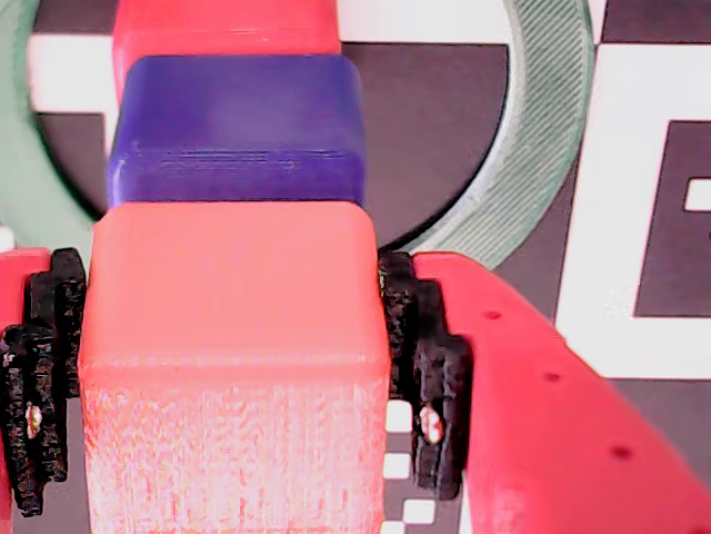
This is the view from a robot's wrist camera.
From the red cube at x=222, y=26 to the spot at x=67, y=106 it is 3.1 cm.
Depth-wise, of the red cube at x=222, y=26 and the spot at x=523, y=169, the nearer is the red cube at x=222, y=26.
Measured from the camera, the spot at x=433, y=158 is 10.5 cm away.
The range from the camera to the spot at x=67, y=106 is 9.8 cm.
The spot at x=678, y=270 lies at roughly 11.5 cm from the camera.
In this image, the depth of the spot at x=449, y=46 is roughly 9.8 cm.
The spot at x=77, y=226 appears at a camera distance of 10.6 cm.
